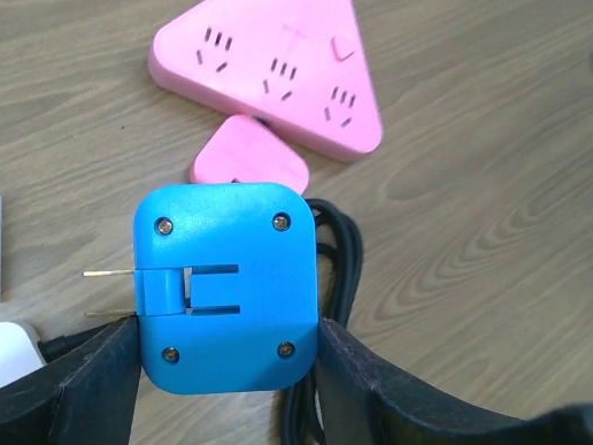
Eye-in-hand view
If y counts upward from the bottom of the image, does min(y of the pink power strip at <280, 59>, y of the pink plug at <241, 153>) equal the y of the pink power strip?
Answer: No.
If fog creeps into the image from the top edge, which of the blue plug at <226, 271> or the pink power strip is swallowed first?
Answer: The pink power strip.
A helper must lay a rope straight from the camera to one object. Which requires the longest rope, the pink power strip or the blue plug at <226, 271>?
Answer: The pink power strip.
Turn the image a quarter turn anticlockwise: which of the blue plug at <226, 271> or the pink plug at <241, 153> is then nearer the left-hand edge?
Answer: The pink plug.
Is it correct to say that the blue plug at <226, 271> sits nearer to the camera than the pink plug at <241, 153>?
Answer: Yes.
